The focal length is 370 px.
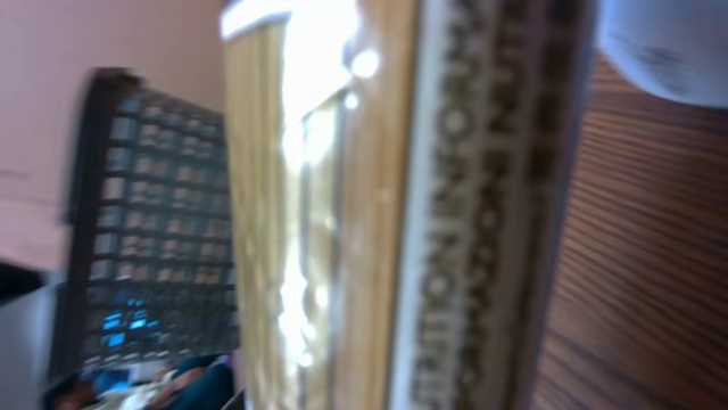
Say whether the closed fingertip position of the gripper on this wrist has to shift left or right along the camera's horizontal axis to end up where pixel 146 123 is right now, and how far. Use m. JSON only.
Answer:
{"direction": "left", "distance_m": 0.270}

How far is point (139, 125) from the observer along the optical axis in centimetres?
45.7

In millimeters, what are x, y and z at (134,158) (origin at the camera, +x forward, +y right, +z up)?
(461, -284, 56)

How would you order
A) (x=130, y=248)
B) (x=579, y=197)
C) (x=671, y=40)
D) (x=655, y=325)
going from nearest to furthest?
(x=671, y=40)
(x=655, y=325)
(x=579, y=197)
(x=130, y=248)

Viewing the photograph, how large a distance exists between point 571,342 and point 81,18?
0.920 meters

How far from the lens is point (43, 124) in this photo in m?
0.716

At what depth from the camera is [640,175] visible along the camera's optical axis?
0.146m

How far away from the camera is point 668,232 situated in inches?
5.31

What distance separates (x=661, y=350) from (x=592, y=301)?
28mm

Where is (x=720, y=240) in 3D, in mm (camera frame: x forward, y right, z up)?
(122, 120, -13)

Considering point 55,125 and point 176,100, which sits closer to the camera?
point 176,100

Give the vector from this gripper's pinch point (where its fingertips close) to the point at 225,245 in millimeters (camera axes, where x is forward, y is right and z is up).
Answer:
(449, -199, -27)

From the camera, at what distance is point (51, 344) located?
465mm

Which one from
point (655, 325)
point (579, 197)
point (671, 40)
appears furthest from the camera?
point (579, 197)

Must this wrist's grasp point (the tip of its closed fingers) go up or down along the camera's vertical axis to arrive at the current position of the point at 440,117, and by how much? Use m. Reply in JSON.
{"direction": "up", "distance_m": 0.046}

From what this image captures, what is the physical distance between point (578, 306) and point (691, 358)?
0.040 m

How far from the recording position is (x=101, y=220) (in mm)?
463

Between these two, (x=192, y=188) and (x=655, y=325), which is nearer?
(x=655, y=325)

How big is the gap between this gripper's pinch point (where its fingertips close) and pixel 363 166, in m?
0.057

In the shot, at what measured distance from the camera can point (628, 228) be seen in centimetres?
14.7

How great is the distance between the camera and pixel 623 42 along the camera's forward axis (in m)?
0.114

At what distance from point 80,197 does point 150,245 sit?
0.348 ft

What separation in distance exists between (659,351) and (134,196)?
1.742 feet

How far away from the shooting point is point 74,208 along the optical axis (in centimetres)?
43.2

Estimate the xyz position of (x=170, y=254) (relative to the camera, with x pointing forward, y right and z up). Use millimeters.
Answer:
(517, -269, -72)

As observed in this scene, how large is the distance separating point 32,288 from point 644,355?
0.438 metres

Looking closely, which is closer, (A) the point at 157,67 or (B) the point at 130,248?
(B) the point at 130,248
